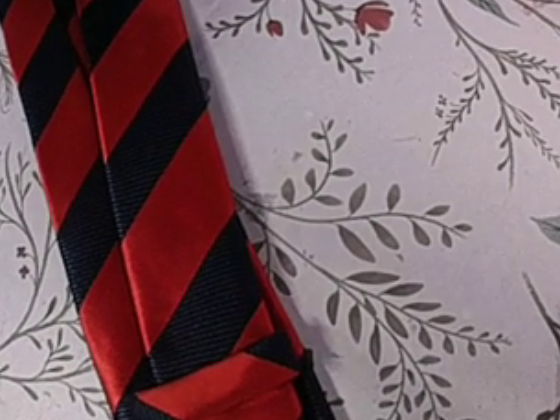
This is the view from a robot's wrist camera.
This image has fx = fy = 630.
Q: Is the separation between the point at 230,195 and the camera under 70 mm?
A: nope
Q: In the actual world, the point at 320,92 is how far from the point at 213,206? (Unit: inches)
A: roughly 1.8 in
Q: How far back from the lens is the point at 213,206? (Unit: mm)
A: roughly 169 mm
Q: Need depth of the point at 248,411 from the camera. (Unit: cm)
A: roughly 15.4 cm
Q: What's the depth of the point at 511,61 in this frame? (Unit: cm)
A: roughly 16.8 cm
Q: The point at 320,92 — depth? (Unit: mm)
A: roughly 179 mm
